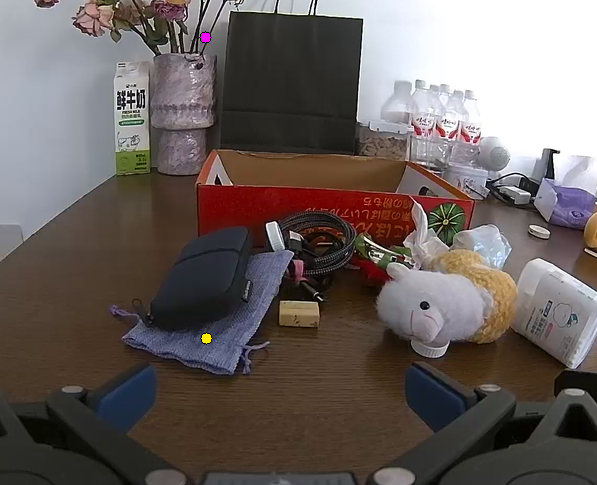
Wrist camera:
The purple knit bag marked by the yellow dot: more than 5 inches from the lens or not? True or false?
True
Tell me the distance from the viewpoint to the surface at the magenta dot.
From the look of it, the surface at the magenta dot is 28.5 inches from the camera.
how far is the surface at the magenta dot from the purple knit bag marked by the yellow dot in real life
Going straight from the purple knit bag marked by the yellow dot to the surface at the magenta dot covers 27.3 inches.
